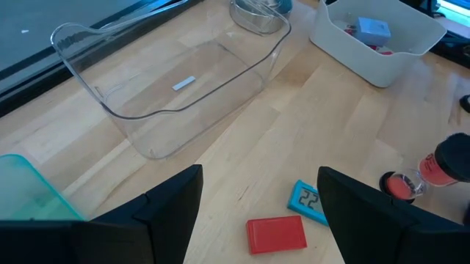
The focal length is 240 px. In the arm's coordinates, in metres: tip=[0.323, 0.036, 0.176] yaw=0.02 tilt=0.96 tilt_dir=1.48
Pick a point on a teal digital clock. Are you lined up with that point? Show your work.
Teal digital clock: at (308, 202)
Going straight down, the gripper lands at: (221, 246)
Error right in the image ≈ 0.102 m
Error up in the image ≈ 0.049 m
Image right, in the arm's axes = (cos(yaw), sin(yaw)) = (cos(0.02), sin(0.02)) = (1.000, 0.020)
Image up, in the arm's axes = (-sin(yaw), cos(yaw)) = (-0.020, 1.000)
Move = error right × image right + error up × image up = 0.102 × (1.000, 0.020) + 0.049 × (-0.020, 1.000) = (0.101, 0.051) m
Goal = tip + move = (0.323, 0.036) + (0.101, 0.051) = (0.424, 0.087) m
Distance to move = √(0.101² + 0.051²) = 0.113 m
Lined up (within 0.02 m)? 0.113 ≥ 0.02, so no
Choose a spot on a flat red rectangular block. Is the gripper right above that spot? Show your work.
Flat red rectangular block: at (277, 235)
Going straight down, the gripper lands at: (221, 246)
Error right in the image ≈ 0.059 m
Error up in the image ≈ 0.010 m
Image right, in the arm's axes = (cos(yaw), sin(yaw)) = (cos(0.02), sin(0.02)) = (1.000, 0.020)
Image up, in the arm's axes = (-sin(yaw), cos(yaw)) = (-0.020, 1.000)
Move = error right × image right + error up × image up = 0.059 × (1.000, 0.020) + 0.010 × (-0.020, 1.000) = (0.059, 0.011) m
Goal = tip + move = (0.323, 0.036) + (0.059, 0.011) = (0.382, 0.047) m
Distance to move = √(0.059² + 0.011²) = 0.060 m
Lined up (within 0.02 m)? 0.060 ≥ 0.02, so no
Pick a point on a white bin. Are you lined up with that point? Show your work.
White bin: at (374, 44)
Going straight down, the gripper lands at: (221, 246)
Error right in the image ≈ 0.261 m
Error up in the image ≈ 0.330 m
Image right, in the arm's axes = (cos(yaw), sin(yaw)) = (cos(0.02), sin(0.02)) = (1.000, 0.020)
Image up, in the arm's axes = (-sin(yaw), cos(yaw)) = (-0.020, 1.000)
Move = error right × image right + error up × image up = 0.261 × (1.000, 0.020) + 0.330 × (-0.020, 1.000) = (0.254, 0.335) m
Goal = tip + move = (0.323, 0.036) + (0.254, 0.335) = (0.577, 0.371) m
Distance to move = √(0.254² + 0.335²) = 0.420 m
Lined up (within 0.02 m)? 0.420 ≥ 0.02, so no
